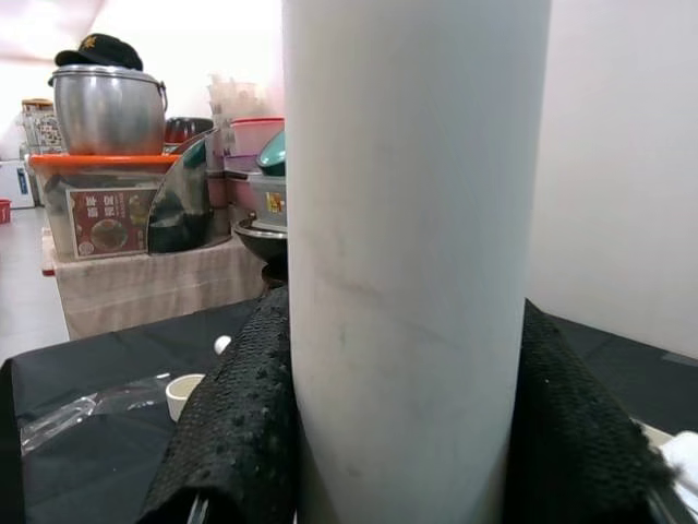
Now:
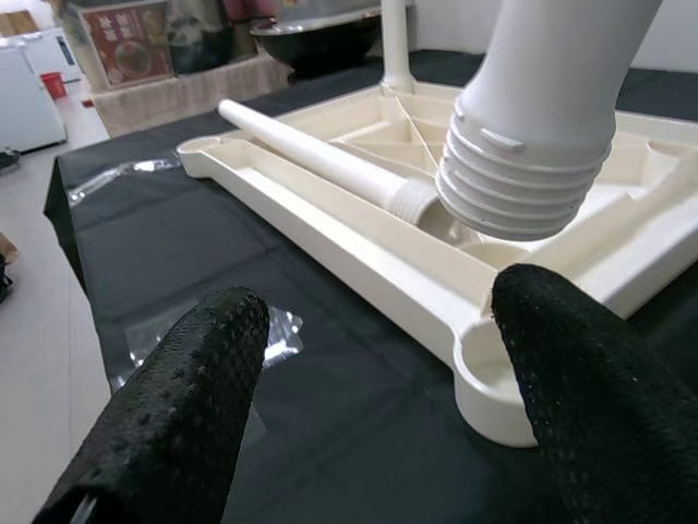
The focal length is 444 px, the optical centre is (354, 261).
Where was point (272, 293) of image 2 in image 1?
out of view
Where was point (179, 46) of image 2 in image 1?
[159, 228]
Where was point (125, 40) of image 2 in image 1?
[106, 218]
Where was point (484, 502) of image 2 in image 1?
out of view
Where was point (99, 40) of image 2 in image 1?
[80, 216]
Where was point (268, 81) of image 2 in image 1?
[239, 265]
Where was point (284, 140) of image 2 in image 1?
hidden
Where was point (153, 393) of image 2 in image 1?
on the gripper
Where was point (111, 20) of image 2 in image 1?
[97, 199]
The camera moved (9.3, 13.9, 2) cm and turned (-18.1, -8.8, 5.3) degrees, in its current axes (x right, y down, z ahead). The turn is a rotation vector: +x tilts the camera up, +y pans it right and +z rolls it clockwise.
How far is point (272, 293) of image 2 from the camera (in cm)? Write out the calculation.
In image 1: out of view, so can't triangulate
Depth by eye ≈ 34.6 cm
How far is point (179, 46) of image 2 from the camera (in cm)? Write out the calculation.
In image 1: (159, 228)
Lens distortion: small
With the camera's turn undone = (159, 228) rotated by (18.1, 8.8, -5.3) degrees = (217, 101)
Shift in y = 101 - 46 = 55 px
Pixels from centre = 101 - 261 = -160 px
Depth = (focal length * move down - pixels from centre * move ahead) / shift = (444 * 13.9 - (-160) * 2) / 55 = (6171.6 - (-320)) / 55 = 6491.6 / 55 = 118.0 cm
